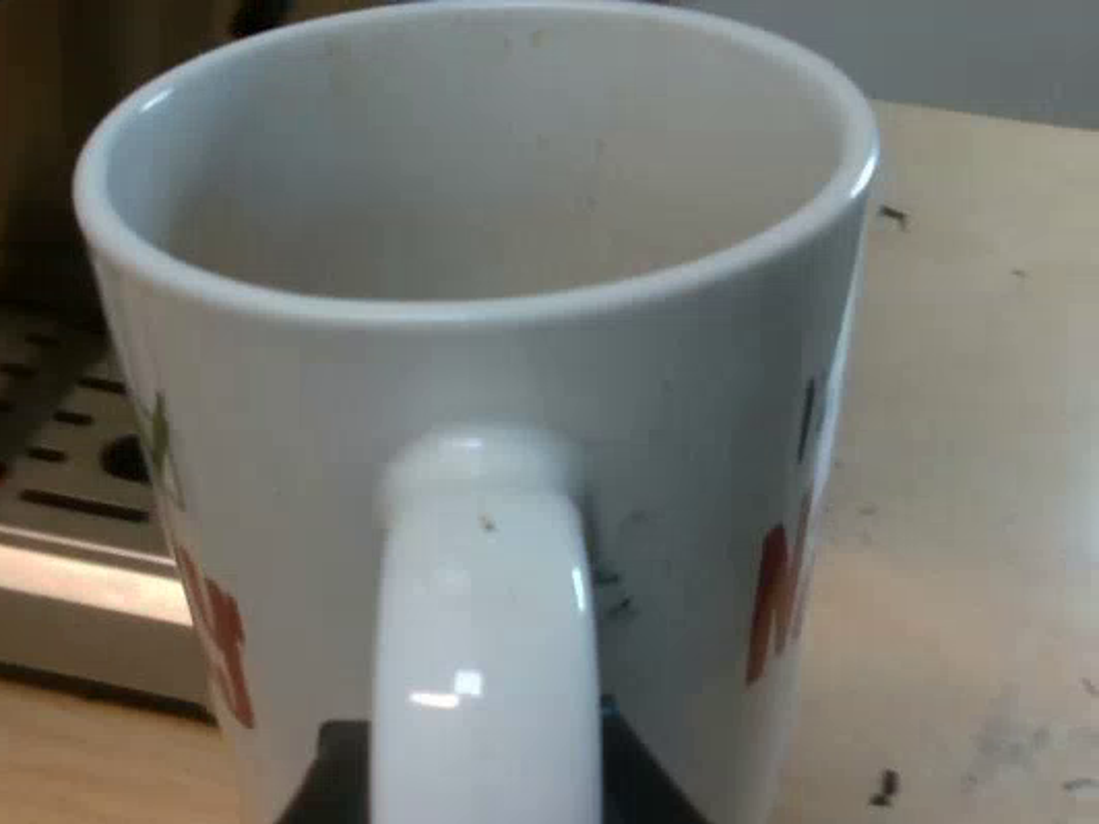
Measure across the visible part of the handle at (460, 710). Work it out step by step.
True size ≈ 1.7 cm
Edge pixels: (372, 710), (600, 710)
Size in the image = 600 - 372 = 228 px
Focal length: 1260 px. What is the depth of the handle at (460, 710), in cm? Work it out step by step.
Distance from the camera = focal length · true size / size in the image = 1260 · 1.7 / 228 = 9.4 cm
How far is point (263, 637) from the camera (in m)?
0.134
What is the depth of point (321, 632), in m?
0.128
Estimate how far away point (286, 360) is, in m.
0.107
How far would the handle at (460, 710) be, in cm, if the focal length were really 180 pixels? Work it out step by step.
Distance from the camera = focal length · true size / size in the image = 180 · 1.7 / 228 = 1.3 cm
